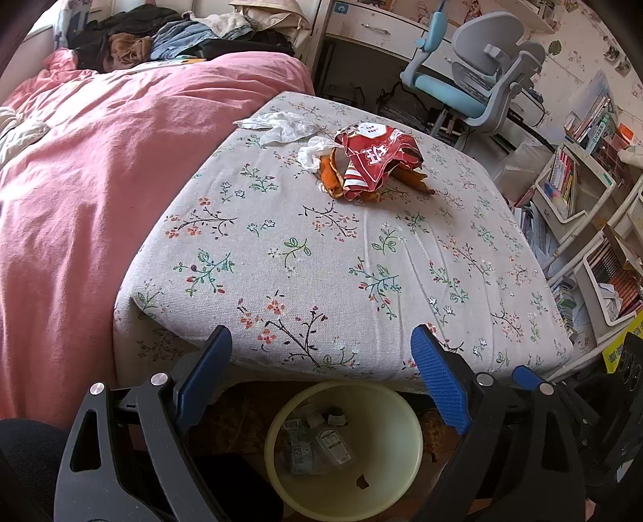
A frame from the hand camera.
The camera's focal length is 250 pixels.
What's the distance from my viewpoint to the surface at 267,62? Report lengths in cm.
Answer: 46.9 cm
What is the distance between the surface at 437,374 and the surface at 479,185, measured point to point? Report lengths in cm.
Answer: 45.9 cm
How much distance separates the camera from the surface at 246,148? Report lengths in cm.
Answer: 26.8 cm
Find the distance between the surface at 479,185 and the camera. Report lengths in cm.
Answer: 39.8 cm
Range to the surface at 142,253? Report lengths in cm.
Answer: 15.4 cm
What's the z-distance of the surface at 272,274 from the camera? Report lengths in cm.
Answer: 17.4 cm
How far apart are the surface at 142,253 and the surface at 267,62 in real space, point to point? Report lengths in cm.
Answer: 59.3 cm
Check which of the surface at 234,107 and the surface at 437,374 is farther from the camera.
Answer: the surface at 234,107
